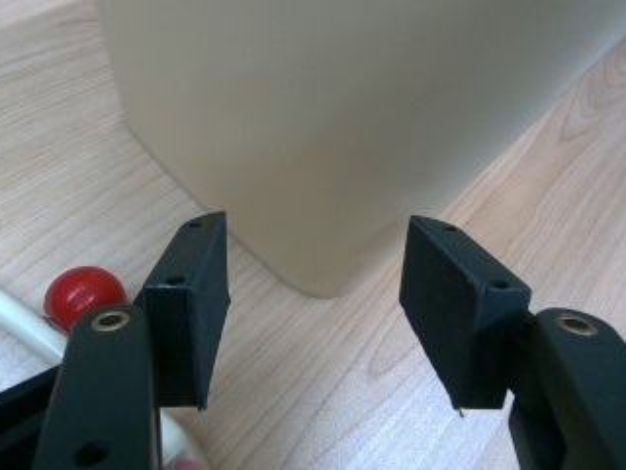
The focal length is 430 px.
Depth-wise, which is further back, point (460, 179) or point (77, 106)?
point (77, 106)
Depth-wise, which is further back, point (296, 165) or point (278, 286)?
point (278, 286)
Depth-wise, which is further back, point (525, 67) or point (349, 386)?
point (349, 386)
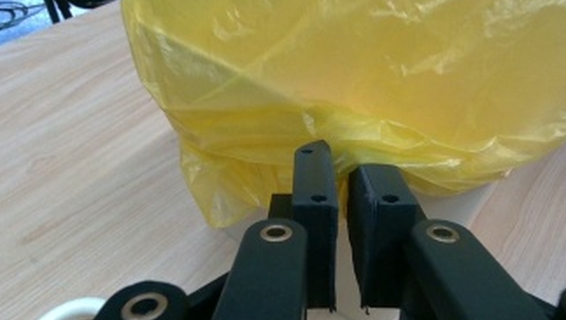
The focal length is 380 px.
Depth-wise, which is further back, point (104, 266) or point (172, 51)?
point (104, 266)
Depth-wise, which is further back, point (451, 76) or point (391, 201)?
point (451, 76)
Depth-wise, which is further back, point (481, 219) or point (46, 133)?
point (46, 133)
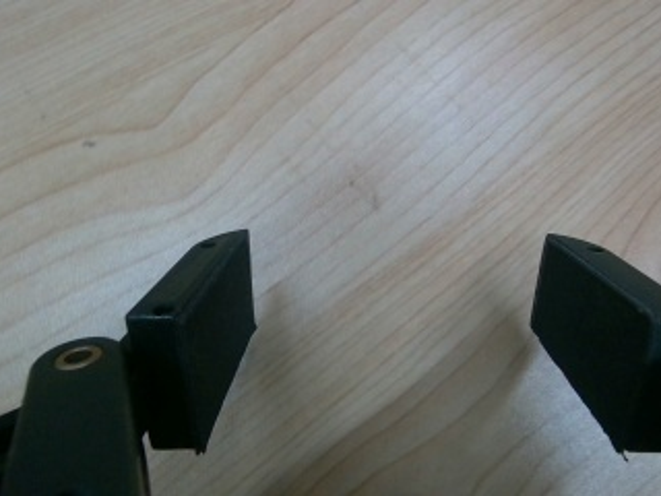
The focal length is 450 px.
Depth-wise, which is further back, point (129, 282) or point (595, 329)?
point (129, 282)
Depth-wise, which is further back, point (1, 222) or point (236, 337)?
point (1, 222)
